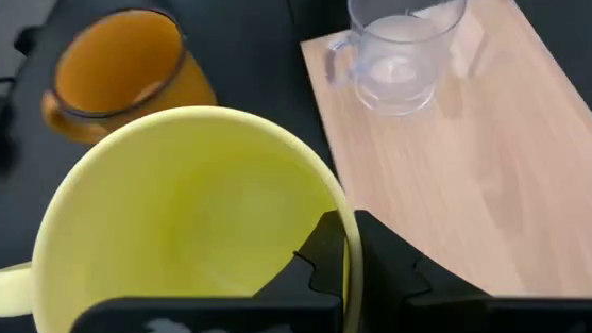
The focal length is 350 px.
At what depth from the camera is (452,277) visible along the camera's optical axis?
0.063 meters

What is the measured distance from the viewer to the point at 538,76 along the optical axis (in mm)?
266

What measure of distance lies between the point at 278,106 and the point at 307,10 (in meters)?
0.133

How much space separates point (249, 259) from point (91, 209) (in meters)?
0.059

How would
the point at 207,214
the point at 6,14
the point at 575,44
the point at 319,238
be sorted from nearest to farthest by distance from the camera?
the point at 319,238, the point at 207,214, the point at 575,44, the point at 6,14

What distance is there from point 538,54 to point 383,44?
0.543 feet

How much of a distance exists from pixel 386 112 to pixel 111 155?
0.220 metres

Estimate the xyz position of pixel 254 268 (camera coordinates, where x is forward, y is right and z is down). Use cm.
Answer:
(13.8, -1.6, 4.0)

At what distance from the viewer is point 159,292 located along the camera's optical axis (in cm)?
12.6

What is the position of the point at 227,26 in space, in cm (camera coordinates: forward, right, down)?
(40.5, -7.9, -16.3)

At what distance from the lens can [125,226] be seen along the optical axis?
0.385ft

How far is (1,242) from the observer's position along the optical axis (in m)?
0.334

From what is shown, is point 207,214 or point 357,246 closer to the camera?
point 357,246

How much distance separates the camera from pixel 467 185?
24.2cm

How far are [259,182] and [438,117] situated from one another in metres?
0.190

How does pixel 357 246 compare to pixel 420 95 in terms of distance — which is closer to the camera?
pixel 357 246

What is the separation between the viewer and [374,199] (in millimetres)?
248

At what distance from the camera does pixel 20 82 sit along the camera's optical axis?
0.414 meters

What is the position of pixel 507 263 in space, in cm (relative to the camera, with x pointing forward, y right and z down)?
(21.8, 13.8, 6.3)

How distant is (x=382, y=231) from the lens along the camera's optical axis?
87 mm

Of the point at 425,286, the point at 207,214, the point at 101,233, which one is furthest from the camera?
the point at 207,214

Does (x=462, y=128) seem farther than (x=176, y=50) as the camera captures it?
No

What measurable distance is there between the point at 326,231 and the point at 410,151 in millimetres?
192
